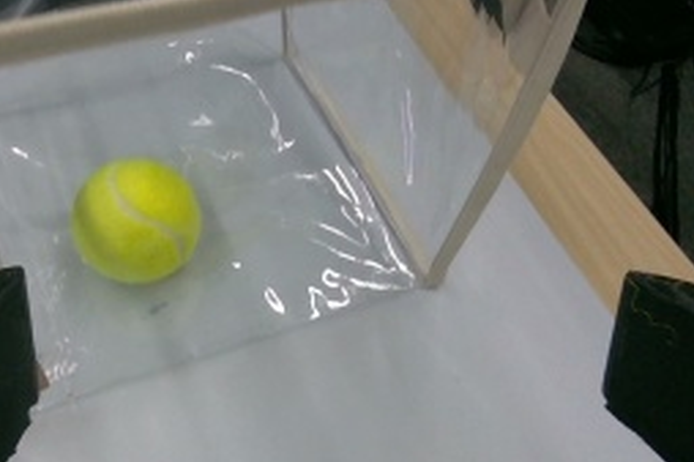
Q: Relative to the camera, is the bag @ (321,61) closer or farther than the fuzzy yellow-green tennis ball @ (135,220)?
A: farther
Q: Which direction, right or left, would a robot push the bag @ (321,61) to get it to the fuzzy yellow-green tennis ball?
A: left
Q: Fingers open to 0.04 m. Is the fuzzy yellow-green tennis ball narrow enough for them? Write 1 for yes and 0 for no.
A: 0
Q: Toward the fuzzy yellow-green tennis ball in the image: is the bag @ (321,61) moved up or down?
A: down
